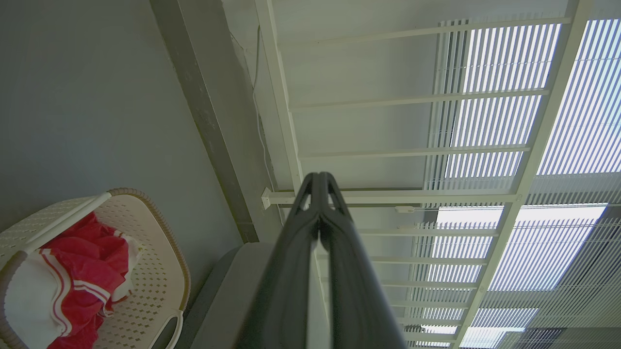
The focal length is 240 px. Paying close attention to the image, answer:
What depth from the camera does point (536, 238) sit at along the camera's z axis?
3.453ft

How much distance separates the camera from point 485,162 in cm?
86.0

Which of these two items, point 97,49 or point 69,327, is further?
point 97,49

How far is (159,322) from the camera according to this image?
41.5cm

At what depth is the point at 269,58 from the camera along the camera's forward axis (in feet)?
2.34

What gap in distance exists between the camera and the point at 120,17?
47.7 centimetres

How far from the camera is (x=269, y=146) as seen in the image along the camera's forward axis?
3.561 ft

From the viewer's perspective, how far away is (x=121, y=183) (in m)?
0.48

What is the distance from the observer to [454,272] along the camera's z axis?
1.16 m

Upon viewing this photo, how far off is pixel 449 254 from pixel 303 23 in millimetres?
1194

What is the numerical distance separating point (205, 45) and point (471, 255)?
1.37m

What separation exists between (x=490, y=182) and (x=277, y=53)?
91.7 centimetres

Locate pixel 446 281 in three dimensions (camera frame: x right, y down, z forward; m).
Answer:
(0.711, 0.598, 1.196)

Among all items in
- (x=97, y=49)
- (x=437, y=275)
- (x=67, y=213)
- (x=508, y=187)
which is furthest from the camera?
(x=437, y=275)

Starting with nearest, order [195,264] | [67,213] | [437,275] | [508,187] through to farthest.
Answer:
[67,213], [195,264], [508,187], [437,275]

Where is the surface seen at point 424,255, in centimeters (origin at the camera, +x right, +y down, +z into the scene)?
(56.2, 43.4, 114.2)

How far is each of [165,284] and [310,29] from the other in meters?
0.88

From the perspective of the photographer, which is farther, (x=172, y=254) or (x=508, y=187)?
(x=508, y=187)

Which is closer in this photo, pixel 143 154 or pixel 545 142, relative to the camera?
pixel 143 154

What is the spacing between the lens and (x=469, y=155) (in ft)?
2.82

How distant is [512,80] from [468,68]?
13.8 centimetres

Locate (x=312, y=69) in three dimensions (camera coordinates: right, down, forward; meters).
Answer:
(0.013, -0.382, 0.931)

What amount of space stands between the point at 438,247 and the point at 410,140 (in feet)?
1.78
